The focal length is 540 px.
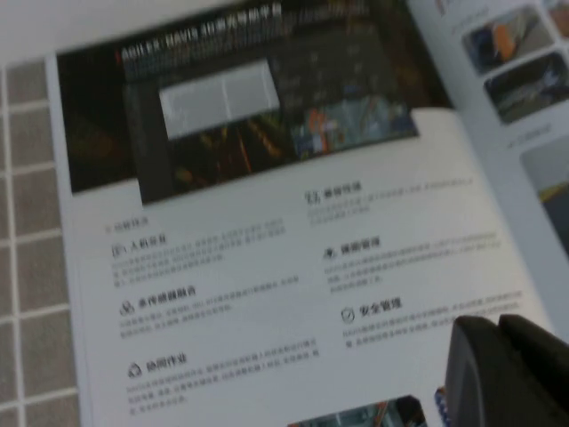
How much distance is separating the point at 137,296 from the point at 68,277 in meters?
0.041

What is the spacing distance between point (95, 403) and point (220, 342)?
64 mm

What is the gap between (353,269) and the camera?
0.273 metres

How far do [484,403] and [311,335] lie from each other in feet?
0.601

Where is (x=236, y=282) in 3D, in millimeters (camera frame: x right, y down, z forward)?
(-22, 31, 272)

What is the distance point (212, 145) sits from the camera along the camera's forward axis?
30.0 cm

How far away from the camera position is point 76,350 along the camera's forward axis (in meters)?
0.266

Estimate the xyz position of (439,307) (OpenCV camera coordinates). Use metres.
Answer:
(0.077, 0.042, 0.261)

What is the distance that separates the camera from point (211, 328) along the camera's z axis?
0.262 m

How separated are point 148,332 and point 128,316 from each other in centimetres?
1.3

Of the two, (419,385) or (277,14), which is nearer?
(419,385)

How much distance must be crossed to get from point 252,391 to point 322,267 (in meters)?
0.070

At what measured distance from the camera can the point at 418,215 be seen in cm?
28.5

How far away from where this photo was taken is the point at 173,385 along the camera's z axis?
0.252 meters

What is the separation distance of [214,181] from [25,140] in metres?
0.122

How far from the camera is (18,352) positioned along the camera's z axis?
0.268m

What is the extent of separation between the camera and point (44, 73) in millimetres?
329

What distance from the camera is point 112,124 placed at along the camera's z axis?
1.016ft

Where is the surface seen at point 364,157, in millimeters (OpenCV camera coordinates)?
(46, -35, 298)
